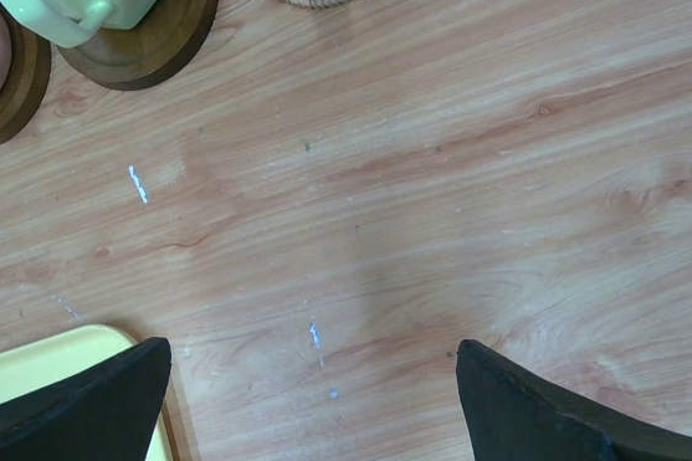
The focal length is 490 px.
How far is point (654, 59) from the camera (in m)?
0.228
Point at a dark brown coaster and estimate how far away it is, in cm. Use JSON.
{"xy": [141, 56], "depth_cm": 28.1}
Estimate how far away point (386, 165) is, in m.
0.256
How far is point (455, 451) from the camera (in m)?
0.243
